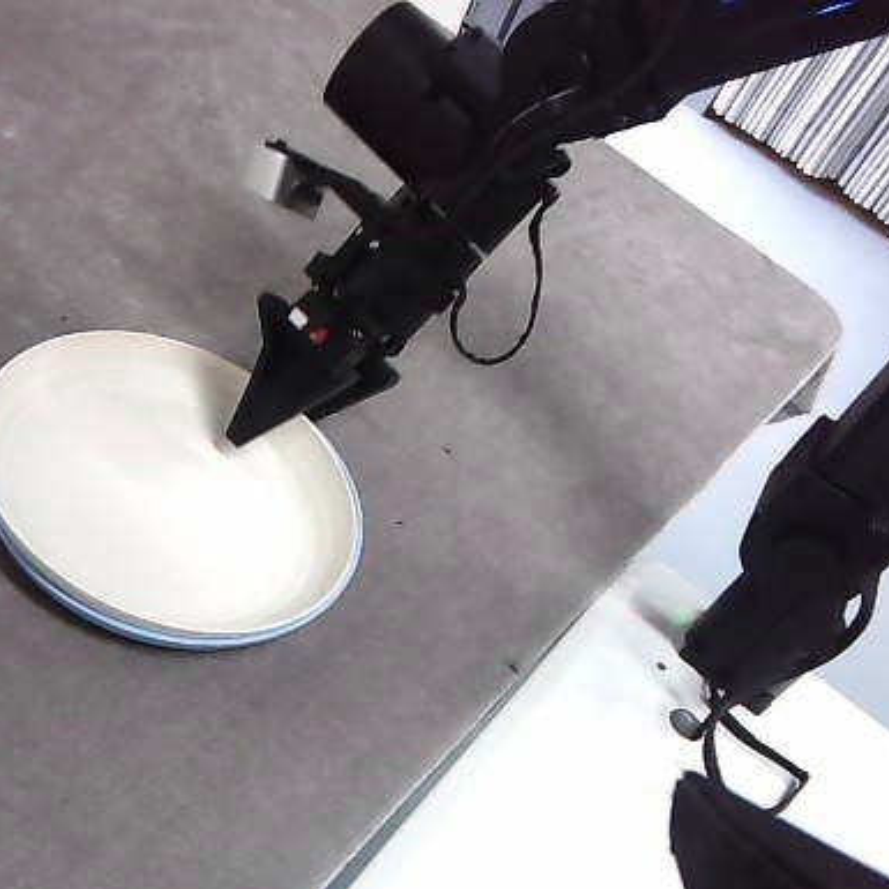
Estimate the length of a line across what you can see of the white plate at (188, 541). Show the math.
Real span ≈ 20.5 cm
Edges: (3, 369), (317, 616)
Apparent span = sqrt((317 - 3)^2 + (616 - 369)^2) = 400 px
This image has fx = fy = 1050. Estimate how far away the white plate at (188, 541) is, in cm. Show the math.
Depth = focal length * real span / apparent span = 1050 * 20.5 / 400 = 53.8 cm
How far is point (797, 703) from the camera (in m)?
0.606
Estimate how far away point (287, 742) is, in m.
0.493
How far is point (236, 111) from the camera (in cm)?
85.3
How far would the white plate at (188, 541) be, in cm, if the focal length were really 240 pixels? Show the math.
Depth = focal length * real span / apparent span = 240 * 20.5 / 400 = 12.3 cm
